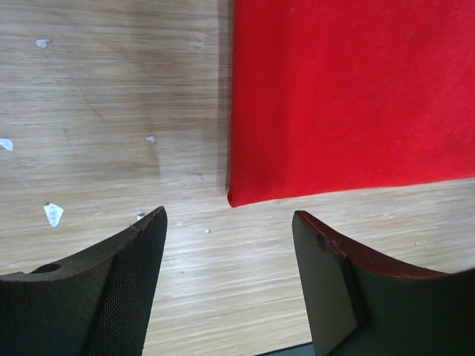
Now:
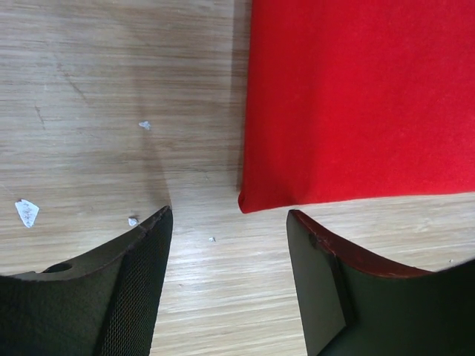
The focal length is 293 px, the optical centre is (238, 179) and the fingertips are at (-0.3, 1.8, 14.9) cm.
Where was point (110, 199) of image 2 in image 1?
[122, 200]
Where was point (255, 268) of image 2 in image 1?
[246, 255]
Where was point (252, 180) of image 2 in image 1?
[238, 180]
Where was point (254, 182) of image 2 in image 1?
[240, 181]
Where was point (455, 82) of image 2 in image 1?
[397, 96]
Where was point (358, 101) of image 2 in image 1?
[322, 113]
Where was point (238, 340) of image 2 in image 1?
[234, 321]
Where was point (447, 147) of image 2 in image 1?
[396, 148]
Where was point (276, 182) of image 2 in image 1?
[258, 181]
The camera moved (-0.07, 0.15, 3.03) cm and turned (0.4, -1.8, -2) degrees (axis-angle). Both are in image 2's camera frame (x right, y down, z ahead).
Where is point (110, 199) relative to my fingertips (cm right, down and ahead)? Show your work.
Same point in image 1: (122, 200)
Lens distortion: small
With the camera's turn undone = (122, 200) rotated by (-0.4, 1.8, 2) degrees = (132, 198)
Shift in x = 132 - 110 = 22 px
Pixels from centre = 132 - 238 = -106 px
Depth = (focal length * move right - pixels from centre * move ahead) / shift = (293 * (-0.07) - (-106) * 3.03) / 22 = (-20.51 - (-321.18)) / 22 = 300.67 / 22 = 13.7 cm
Right of the camera = (x - centre x) * depth / focal length = (110 - 238) * 13.7 / 293 = -6.0 cm
Down from the camera = (y - centre y) * depth / focal length = (199 - 179) * 13.7 / 293 = 0.9 cm
From the fingertips = (right, down, depth) - fingertips = (-6.0, 0.9, 13.7) - (-0.3, 1.8, 14.9) = (-5.7, -0.9, -1.2) cm
Is that point where the fingertips would close? no
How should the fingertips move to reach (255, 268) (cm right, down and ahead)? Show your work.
Same point in image 1: (246, 255)
Lens distortion: small
With the camera's turn undone = (246, 255) rotated by (-0.4, 1.8, 2) degrees = (253, 258)
Shift in y = 258 - 268 = -10 px
Pixels from centre = 258 - 179 = 79 px
Depth = (focal length * move down - pixels from centre * move ahead) / shift = (293 * 0.15 - 79 * 3.03) / (-10) = (43.95 - 239.37) / (-10) = -195.42 / (-10) = 19.5 cm
Right of the camera = (x - centre x) * depth / focal length = (255 - 238) * 19.5 / 293 = 1.1 cm
Down from the camera = (y - centre y) * depth / focal length = (268 - 179) * 19.5 / 293 = 5.9 cm
From the fingertips = (right, down, depth) - fingertips = (1.1, 5.9, 19.5) - (-0.3, 1.8, 14.9) = (1.4, 4.1, 4.6) cm
Is that point where the fingertips would close? no
